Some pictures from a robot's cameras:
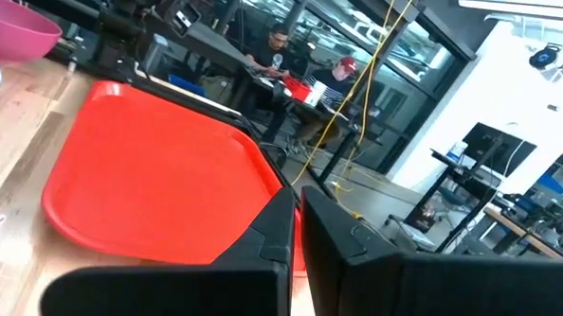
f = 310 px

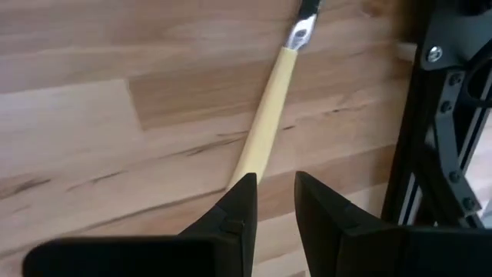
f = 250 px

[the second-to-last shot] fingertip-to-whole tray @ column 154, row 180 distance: 36.1 cm
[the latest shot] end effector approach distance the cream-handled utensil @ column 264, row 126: 5.9 cm
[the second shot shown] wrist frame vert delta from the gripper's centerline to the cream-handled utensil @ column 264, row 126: up: 0.6 cm
